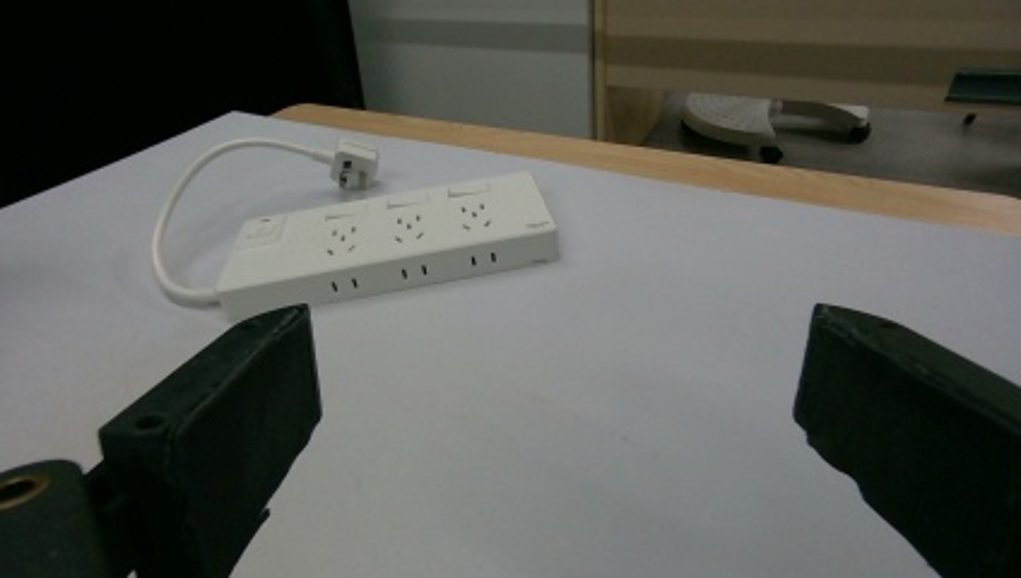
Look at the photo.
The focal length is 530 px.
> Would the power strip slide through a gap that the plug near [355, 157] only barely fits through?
No
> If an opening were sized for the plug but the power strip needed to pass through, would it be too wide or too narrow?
Too narrow
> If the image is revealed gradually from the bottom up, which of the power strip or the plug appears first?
The power strip
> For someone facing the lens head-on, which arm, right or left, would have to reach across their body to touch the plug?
Left
